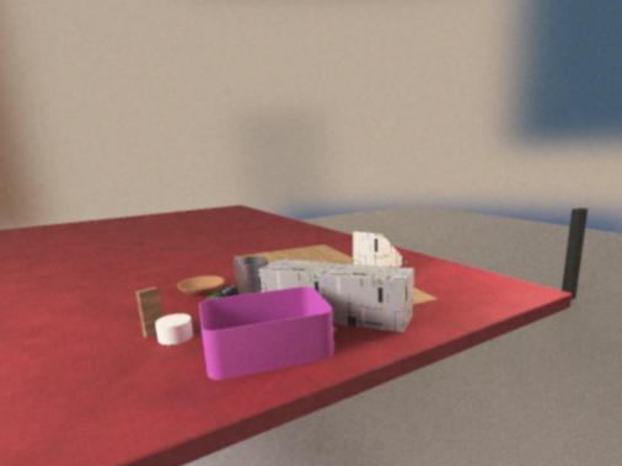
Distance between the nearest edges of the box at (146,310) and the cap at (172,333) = 0.007 metres
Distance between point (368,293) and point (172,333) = 0.298 metres
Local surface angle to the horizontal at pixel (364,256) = 90 degrees
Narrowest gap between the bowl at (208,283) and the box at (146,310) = 0.136 metres
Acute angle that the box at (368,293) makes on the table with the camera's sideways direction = 25 degrees
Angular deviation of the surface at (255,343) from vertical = 0 degrees
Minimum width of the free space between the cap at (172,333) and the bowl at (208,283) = 0.141 metres
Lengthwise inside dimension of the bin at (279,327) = 0.166 metres
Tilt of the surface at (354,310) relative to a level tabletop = 90 degrees
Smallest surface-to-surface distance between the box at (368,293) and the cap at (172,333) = 0.119 metres
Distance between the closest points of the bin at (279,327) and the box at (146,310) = 0.094 metres
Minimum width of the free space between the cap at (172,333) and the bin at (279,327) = 0.038 metres
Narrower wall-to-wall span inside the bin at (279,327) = 0.118 metres
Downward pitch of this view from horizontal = 11 degrees
